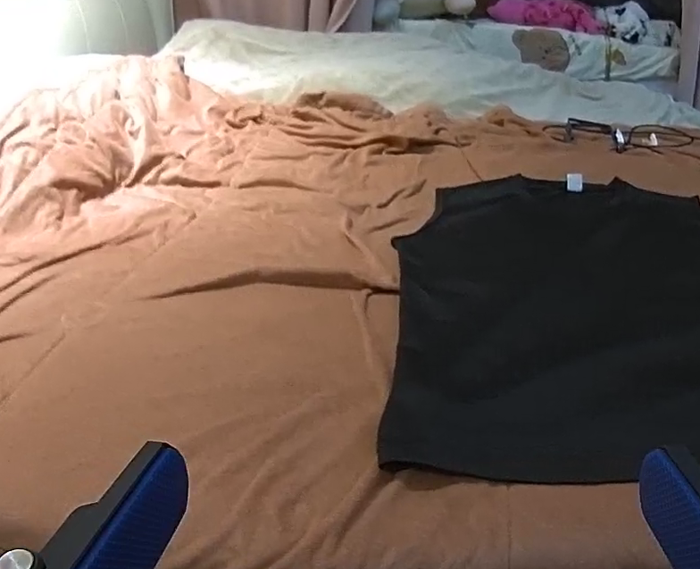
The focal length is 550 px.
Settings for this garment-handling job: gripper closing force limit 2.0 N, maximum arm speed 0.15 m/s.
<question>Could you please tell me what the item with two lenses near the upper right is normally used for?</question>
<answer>Eyeglasses are normally worn to help a person see more clearly.</answer>
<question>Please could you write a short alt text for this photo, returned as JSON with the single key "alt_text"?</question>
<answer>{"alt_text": "A black sleeveless top laid flat on a rumpled orange-brown cover, with gripper fingers at the lower edges."}</answer>
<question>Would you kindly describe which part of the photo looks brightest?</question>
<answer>The upper left corner.</answer>
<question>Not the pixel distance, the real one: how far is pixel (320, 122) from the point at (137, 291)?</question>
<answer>61.1 cm</answer>
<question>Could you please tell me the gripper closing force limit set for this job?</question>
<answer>The gripper closing force limit is 2.0 N.</answer>
